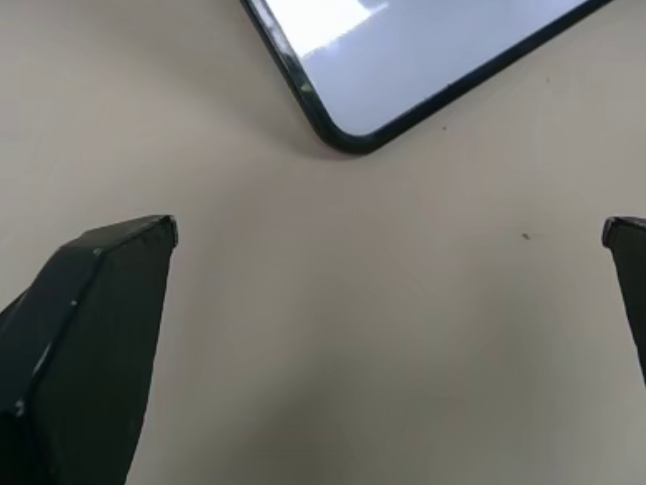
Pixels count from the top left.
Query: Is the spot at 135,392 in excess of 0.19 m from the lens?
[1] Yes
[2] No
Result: [2]
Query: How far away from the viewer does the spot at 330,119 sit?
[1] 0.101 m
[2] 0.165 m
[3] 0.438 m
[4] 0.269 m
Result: [2]
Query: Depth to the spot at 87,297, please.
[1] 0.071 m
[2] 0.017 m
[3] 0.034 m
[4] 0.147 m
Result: [1]
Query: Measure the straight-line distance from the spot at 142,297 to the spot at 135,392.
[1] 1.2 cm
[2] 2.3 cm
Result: [1]
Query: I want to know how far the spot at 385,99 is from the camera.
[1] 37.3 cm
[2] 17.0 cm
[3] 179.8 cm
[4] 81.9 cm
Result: [2]
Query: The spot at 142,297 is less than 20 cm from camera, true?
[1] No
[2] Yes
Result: [2]
